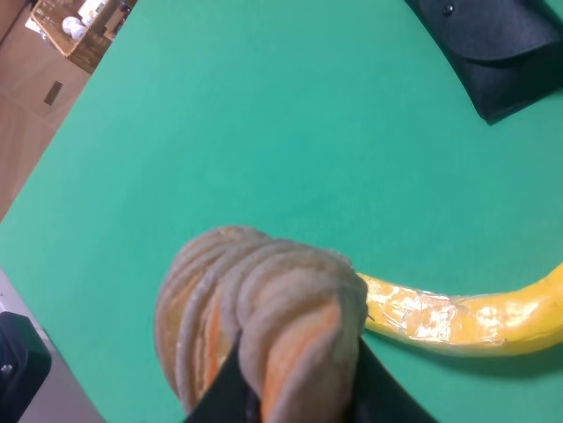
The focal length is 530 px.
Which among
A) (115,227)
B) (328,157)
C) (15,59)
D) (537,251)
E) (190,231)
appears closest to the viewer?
(537,251)

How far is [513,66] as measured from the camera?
0.366 m

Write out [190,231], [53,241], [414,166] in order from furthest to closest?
[53,241]
[190,231]
[414,166]

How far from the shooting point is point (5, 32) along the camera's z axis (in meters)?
3.918

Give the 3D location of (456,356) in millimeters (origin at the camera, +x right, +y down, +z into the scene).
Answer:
(107, 89, 335)

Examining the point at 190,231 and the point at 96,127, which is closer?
the point at 190,231

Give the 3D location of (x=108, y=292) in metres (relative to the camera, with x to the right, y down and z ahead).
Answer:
(-0.181, 0.082, 0.558)

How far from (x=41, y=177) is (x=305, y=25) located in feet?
1.394

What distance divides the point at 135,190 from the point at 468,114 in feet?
1.207

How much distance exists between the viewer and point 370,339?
37.1 cm

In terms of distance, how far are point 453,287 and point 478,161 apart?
9.4cm

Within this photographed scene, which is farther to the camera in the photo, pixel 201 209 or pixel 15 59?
pixel 15 59

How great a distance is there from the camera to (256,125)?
532 mm

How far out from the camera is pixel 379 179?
42.4 centimetres

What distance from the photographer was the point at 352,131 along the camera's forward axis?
45.9cm

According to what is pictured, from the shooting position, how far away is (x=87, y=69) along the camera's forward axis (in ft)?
4.815

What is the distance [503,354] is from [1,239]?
66.4 centimetres

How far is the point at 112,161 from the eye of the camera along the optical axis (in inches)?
25.74

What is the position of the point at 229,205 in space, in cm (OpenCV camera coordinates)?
(-5.1, -0.7, 50.8)

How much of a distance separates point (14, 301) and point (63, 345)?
0.127 meters

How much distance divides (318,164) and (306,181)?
1.8 centimetres

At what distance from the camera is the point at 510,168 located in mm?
368

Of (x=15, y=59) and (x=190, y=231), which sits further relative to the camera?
(x=15, y=59)
